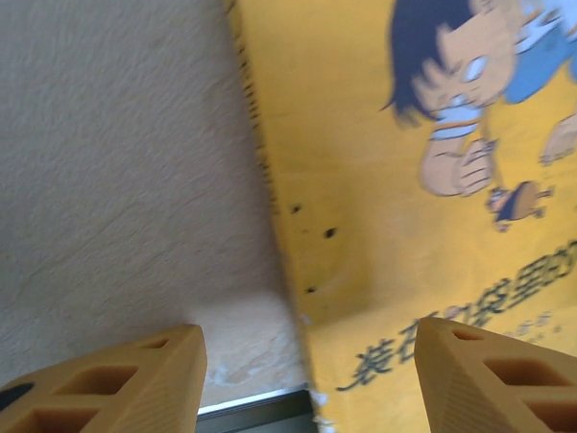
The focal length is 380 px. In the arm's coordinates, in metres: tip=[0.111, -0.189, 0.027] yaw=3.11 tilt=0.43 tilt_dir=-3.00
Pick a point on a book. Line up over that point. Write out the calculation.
Book: at (403, 163)
Going straight down, the gripper lands at: (296, 320)
Error right in the image ≈ 0.028 m
Error up in the image ≈ 0.041 m
Image right, in the arm's axes = (cos(yaw), sin(yaw)) = (cos(3.11), sin(3.11)) = (-1.000, 0.032)
Image up, in the arm's axes = (-sin(yaw), cos(yaw)) = (-0.032, -1.000)
Move = error right · image right + error up · image up = 0.028 · (-1.000, 0.032) + 0.041 · (-0.032, -1.000) = (-0.029, -0.040) m
Target = tip + move = (0.111, -0.189) + (-0.029, -0.040) = (0.082, -0.229) m
Distance to move = √((-0.029)² + (-0.040)²) = 0.049 m
Already lined up (within 0.02 m)? 0.049 ≥ 0.02, so no
